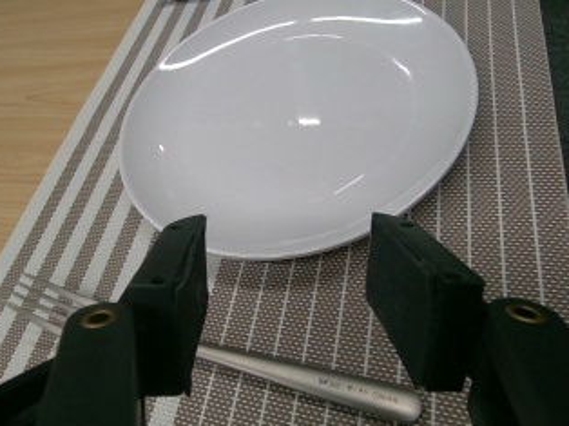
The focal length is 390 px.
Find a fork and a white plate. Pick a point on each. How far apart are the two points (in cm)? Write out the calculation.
Fork: at (383, 399), depth ~ 14.7 cm
White plate: at (296, 129), depth ~ 23.2 cm
Offset across the image ~ 12.3 cm
Depth offset = 23.2 - 14.7 = 8.5 cm
Distance = sqrt(offset across the image**2 + depth offset**2) = sqrt(12.3**2 + 8.5**2) = 15.0 cm
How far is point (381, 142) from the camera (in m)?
0.212
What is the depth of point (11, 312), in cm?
22.2
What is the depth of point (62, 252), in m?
0.235
